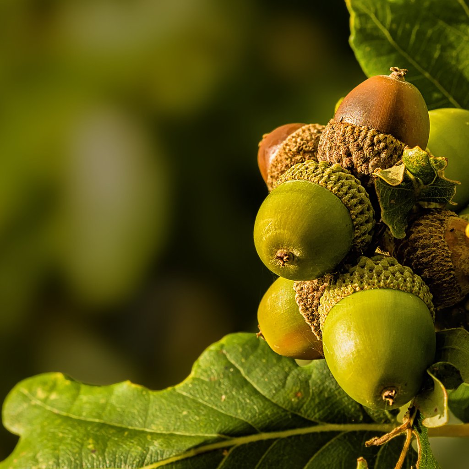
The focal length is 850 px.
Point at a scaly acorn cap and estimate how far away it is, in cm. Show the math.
Pixel: (374, 280)
Edges: (324, 290), (420, 277)
Apparent size = √((420 - 324)² + (290 - 277)²) = 97 px
Real size ≈ 1.4 cm
Depth = focal length · real size / apparent size = 850 · 1.4 / 97 = 12.3 cm
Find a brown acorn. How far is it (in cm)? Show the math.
Pixel: (375, 125)
Edges: (330, 161), (417, 89)
Apparent size = √((417 - 330)² + (161 - 89)²) = 113 px
Real size ≈ 1.7 cm
Depth = focal length · real size / apparent size = 850 · 1.7 / 113 = 12.8 cm
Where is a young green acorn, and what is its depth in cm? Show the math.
Pixel: (378, 331)
Edges: (373, 257), (384, 409)
Apparent size = √((384 - 373)² + (409 - 257)²) = 152 px
Real size ≈ 2.2 cm
Depth = focal length · real size / apparent size = 850 · 2.2 / 152 = 12.3 cm
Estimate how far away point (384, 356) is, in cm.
11.7
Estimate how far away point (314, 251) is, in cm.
12.2
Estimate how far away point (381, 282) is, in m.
0.124
